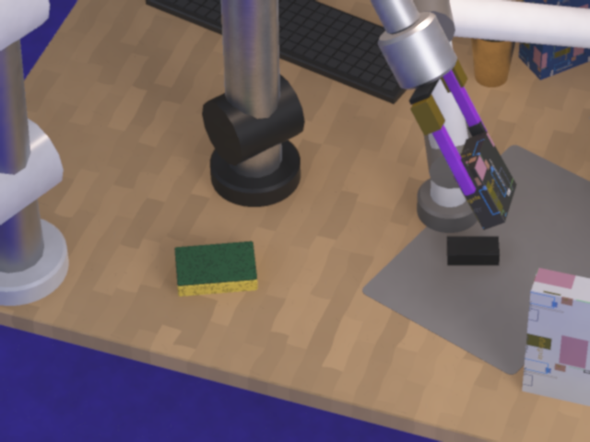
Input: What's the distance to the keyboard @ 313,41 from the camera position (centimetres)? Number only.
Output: 318
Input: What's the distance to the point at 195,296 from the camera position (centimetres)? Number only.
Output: 285
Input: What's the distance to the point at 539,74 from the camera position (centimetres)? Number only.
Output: 313
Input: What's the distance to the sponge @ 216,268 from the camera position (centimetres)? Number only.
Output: 285
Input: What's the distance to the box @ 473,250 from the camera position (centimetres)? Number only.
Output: 286
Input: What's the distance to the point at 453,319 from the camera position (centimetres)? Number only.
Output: 281
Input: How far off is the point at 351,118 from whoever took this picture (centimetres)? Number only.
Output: 309
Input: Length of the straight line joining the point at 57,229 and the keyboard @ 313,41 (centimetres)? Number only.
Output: 52
